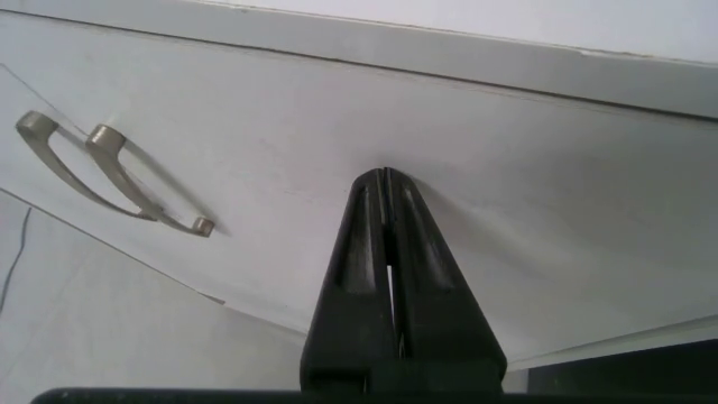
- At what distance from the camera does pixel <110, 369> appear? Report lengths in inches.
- 32.2 inches
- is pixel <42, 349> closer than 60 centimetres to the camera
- No
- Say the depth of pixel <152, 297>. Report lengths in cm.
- 88.2 centimetres
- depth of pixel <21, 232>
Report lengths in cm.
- 102.3 centimetres
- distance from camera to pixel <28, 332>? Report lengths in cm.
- 88.8 centimetres
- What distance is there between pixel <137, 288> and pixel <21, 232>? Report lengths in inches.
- 17.2 inches
